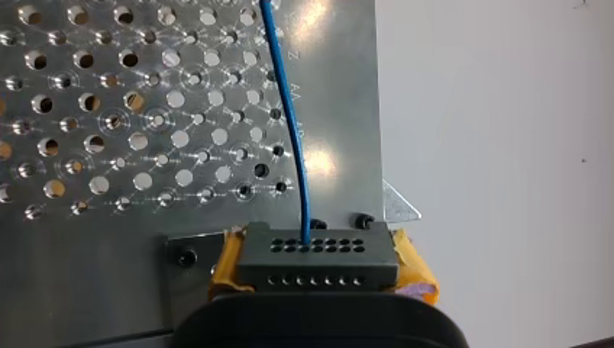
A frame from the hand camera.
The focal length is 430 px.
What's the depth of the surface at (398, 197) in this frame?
27.9 centimeters

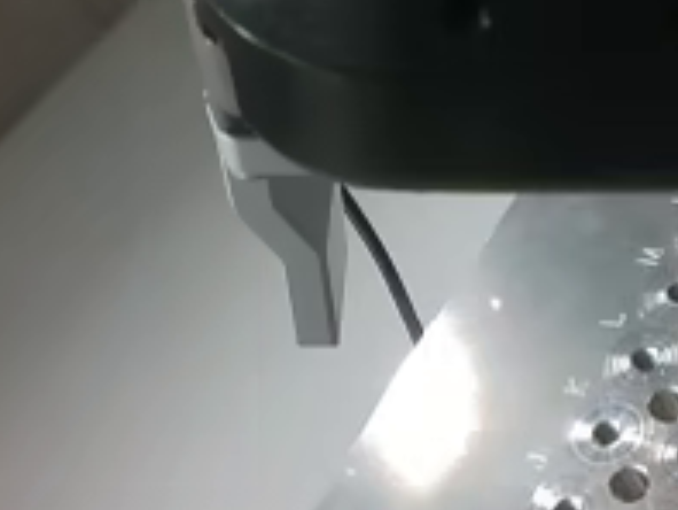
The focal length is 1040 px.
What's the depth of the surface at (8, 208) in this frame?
218.5 centimeters

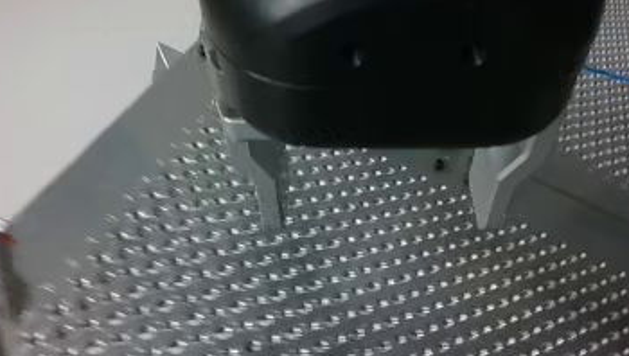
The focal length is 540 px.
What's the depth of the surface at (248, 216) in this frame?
40.5 centimeters

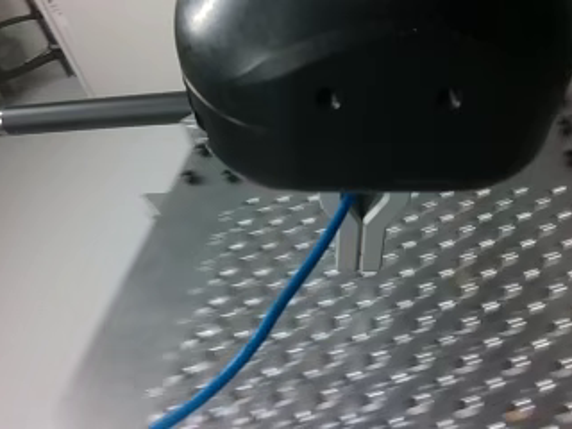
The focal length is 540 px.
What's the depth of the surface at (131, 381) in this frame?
26.8 centimeters

